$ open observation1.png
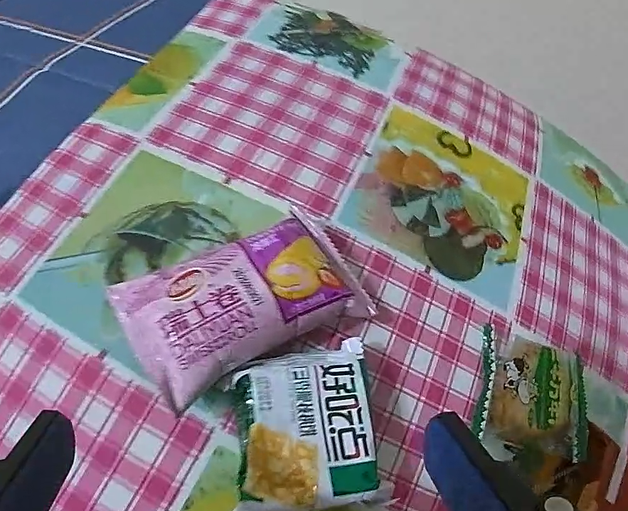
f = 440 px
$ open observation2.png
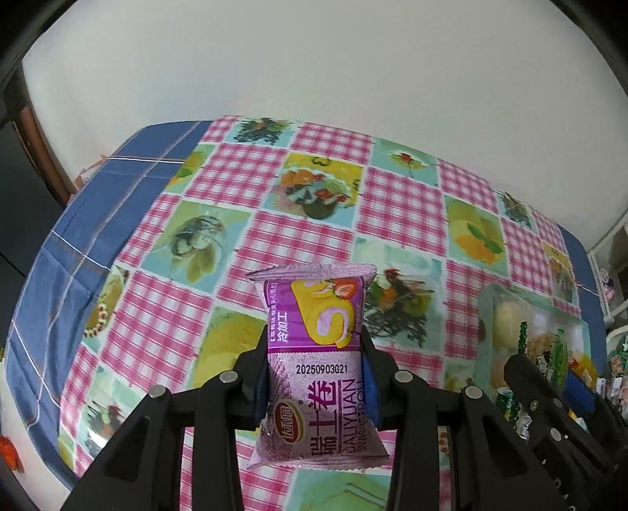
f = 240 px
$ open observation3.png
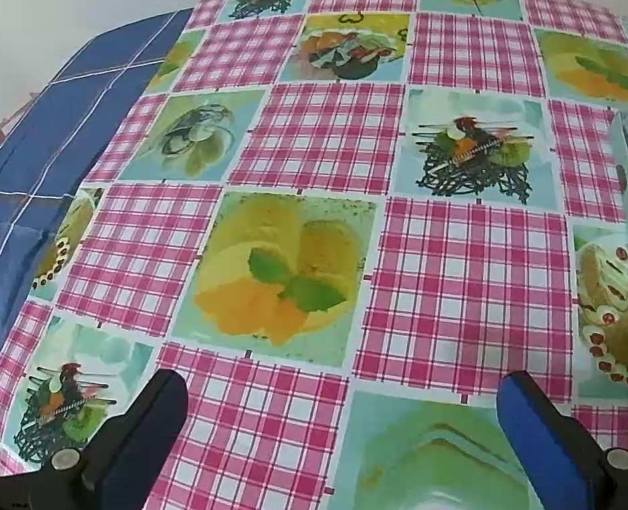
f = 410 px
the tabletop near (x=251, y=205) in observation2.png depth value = 292 mm
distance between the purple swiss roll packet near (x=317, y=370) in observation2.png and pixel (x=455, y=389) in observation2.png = 205 mm
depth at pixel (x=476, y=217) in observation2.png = 304 mm
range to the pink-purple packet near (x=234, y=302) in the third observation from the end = 170 mm
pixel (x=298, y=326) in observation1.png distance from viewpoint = 180 mm
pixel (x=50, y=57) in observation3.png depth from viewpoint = 651 mm
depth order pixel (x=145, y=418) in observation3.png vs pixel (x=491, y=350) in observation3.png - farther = pixel (x=491, y=350) in observation3.png
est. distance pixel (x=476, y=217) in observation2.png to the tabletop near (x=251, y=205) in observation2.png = 331 mm
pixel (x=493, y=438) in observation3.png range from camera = 176 mm
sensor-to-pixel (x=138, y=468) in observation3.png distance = 77 mm
